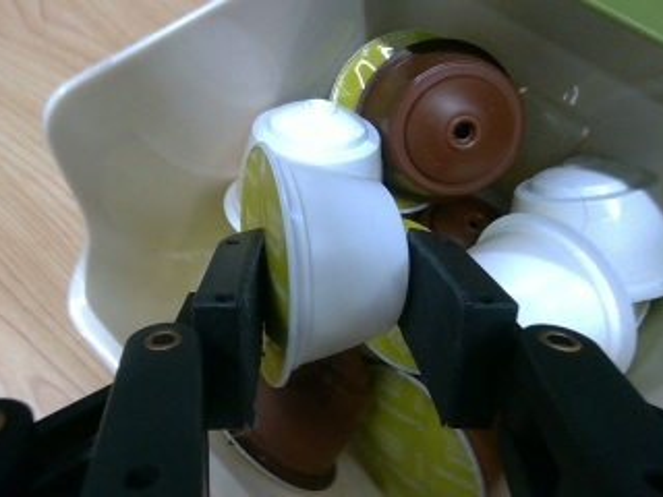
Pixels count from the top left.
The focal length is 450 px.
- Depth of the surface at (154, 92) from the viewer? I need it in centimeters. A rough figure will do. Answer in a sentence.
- Its depth is about 11 centimetres.
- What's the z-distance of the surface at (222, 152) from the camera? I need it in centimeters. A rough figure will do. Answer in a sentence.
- Its depth is about 14 centimetres.
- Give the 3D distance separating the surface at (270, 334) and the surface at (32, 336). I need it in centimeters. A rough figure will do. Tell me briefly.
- Around 13 centimetres.
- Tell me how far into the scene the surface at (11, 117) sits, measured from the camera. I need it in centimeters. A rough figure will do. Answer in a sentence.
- I'd estimate 21 centimetres.
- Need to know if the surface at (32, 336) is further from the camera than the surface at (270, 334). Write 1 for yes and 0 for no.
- 1
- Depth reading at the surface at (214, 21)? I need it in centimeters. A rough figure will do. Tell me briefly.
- Close to 11 centimetres.
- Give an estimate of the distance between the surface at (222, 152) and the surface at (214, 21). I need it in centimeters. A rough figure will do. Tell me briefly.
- Just about 4 centimetres.
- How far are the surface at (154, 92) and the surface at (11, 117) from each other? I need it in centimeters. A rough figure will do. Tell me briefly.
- Close to 16 centimetres.
